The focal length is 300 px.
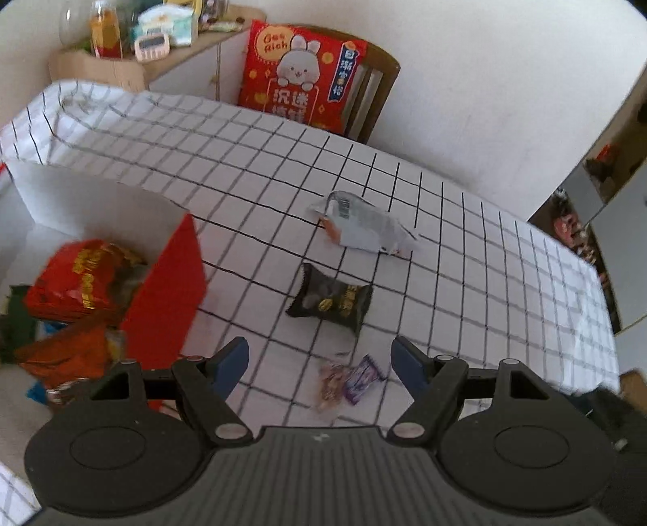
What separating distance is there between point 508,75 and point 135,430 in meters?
1.16

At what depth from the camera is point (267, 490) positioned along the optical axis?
42 millimetres

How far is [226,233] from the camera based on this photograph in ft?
1.04

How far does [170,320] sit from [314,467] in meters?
0.19

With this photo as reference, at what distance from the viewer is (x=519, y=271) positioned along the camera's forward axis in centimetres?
38.6

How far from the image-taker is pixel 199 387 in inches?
3.00

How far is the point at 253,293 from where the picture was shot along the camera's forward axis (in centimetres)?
28.7

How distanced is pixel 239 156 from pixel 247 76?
62.9cm

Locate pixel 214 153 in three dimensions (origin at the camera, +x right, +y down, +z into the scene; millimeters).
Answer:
(-145, -159, 377)

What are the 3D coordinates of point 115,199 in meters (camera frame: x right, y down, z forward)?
(-0.167, -0.057, 0.200)

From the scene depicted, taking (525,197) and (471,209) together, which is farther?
(525,197)

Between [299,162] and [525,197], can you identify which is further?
[525,197]

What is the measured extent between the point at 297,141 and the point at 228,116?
5.01 inches

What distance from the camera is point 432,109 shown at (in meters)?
0.91

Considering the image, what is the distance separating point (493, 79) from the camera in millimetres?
742

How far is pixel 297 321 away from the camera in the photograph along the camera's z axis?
0.28m

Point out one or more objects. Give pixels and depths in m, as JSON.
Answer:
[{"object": "red box", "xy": [165, 291], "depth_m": 0.185}]

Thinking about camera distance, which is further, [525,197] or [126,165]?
[525,197]
